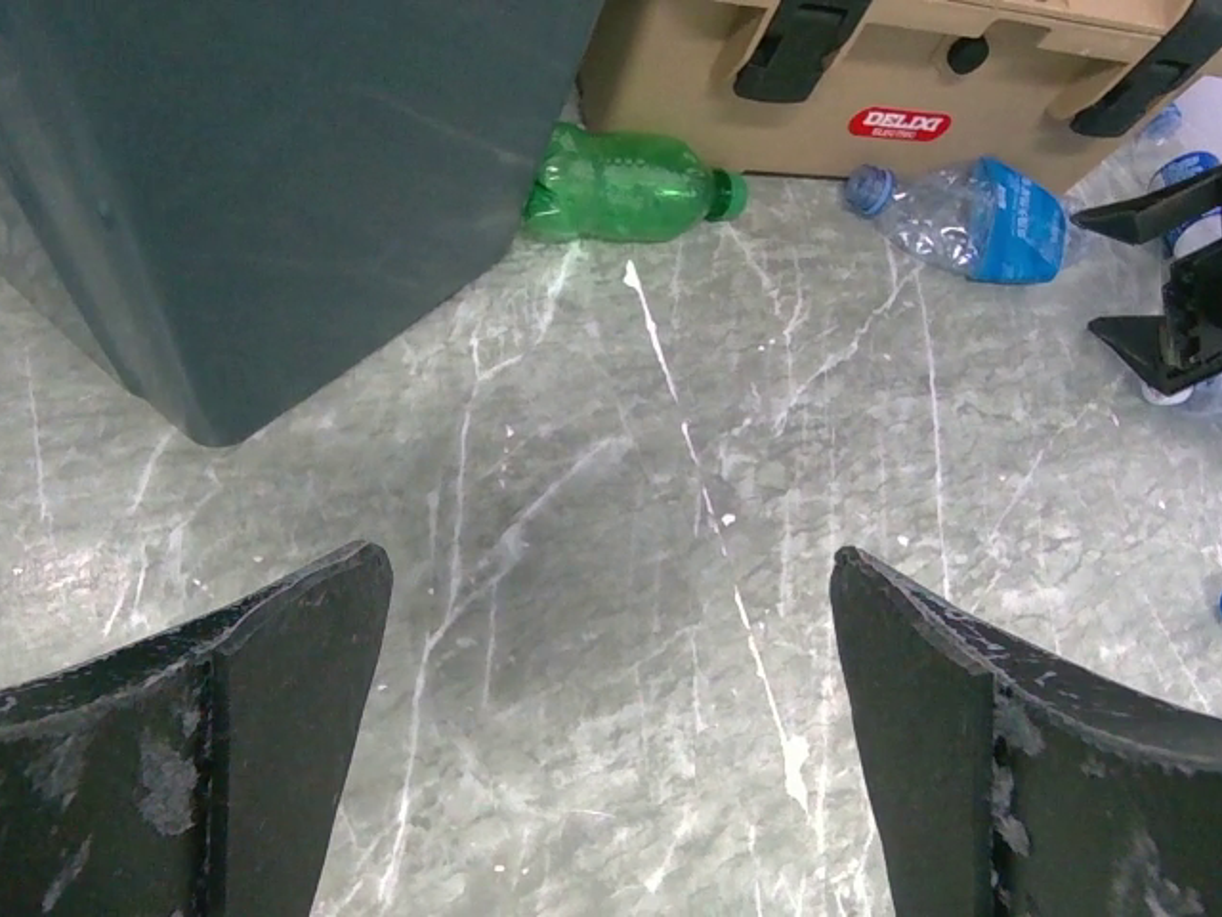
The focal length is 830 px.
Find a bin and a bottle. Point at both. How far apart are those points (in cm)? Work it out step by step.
Bin: pixel (808, 86), depth ≈ 46.3 cm
Bottle: pixel (623, 190), depth ≈ 47.9 cm
Difference across the image ≈ 11.8 cm
Depth difference = 47.9 − 46.3 = 1.6 cm
Straight-line distance = √(difference across the image² + depth difference²) = √(11.8² + 1.6²) = 11.9 cm
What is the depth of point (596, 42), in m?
0.490
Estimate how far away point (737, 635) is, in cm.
43.1
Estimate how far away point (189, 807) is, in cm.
8.4
